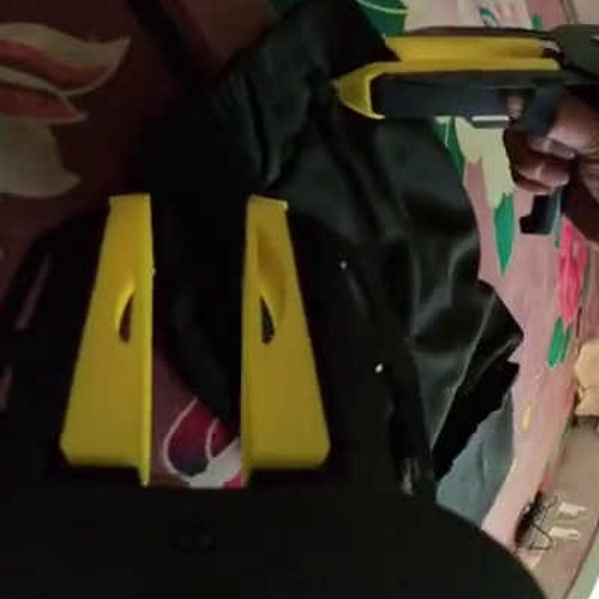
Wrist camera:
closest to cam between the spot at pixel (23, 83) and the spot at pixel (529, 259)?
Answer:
The spot at pixel (23, 83)
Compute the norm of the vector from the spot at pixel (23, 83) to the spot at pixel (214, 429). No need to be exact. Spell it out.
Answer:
Sixteen centimetres
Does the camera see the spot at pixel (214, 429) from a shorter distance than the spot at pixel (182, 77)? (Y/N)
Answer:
N
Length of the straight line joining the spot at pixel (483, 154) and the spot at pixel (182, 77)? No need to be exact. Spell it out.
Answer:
Thirty-four centimetres
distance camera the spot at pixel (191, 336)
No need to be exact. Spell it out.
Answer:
Sixteen centimetres
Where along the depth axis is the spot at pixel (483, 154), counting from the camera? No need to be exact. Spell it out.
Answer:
Thirty-nine centimetres
